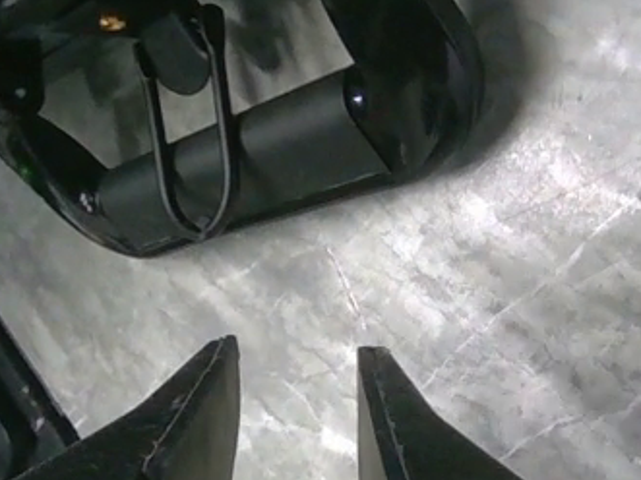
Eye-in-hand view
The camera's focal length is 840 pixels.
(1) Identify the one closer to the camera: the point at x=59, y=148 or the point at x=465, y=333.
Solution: The point at x=465, y=333
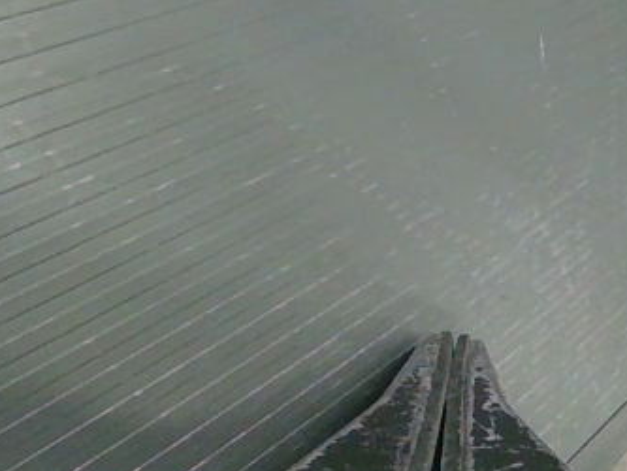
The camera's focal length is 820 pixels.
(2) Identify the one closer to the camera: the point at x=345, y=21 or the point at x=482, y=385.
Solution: The point at x=482, y=385
